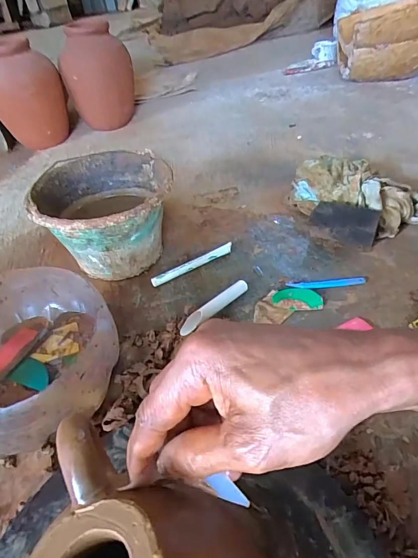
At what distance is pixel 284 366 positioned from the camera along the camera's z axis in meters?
0.182

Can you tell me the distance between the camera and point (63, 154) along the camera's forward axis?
3.929 feet

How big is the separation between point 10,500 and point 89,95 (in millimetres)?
1160

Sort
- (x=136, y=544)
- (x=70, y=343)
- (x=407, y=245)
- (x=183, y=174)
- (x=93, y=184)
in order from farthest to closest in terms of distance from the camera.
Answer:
1. (x=183, y=174)
2. (x=93, y=184)
3. (x=407, y=245)
4. (x=70, y=343)
5. (x=136, y=544)

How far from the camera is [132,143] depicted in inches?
46.45

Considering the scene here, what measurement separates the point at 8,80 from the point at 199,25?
158.3 centimetres

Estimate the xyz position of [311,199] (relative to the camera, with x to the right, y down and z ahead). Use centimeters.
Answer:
(21.6, -16.8, 79.8)

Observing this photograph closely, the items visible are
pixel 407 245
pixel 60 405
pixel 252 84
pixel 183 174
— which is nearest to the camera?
pixel 60 405

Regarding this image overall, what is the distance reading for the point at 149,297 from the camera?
2.225ft

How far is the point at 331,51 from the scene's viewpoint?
148.7 centimetres

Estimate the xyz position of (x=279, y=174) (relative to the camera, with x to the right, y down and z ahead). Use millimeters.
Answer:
(175, -259, 939)

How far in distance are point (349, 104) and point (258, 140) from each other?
0.331 metres

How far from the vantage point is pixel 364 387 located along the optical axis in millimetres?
181

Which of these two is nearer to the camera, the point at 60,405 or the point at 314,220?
the point at 60,405

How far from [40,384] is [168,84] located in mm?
1442

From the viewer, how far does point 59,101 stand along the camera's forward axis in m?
1.169

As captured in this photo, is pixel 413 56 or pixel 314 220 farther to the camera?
pixel 413 56

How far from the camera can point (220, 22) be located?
226.9 cm

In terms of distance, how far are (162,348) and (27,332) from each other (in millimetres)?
229

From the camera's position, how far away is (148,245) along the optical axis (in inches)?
27.16

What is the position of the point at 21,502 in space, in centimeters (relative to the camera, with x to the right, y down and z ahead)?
(-22.3, 26.5, 44.9)

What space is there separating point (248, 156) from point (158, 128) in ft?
1.115

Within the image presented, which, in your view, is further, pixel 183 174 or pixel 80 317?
pixel 183 174
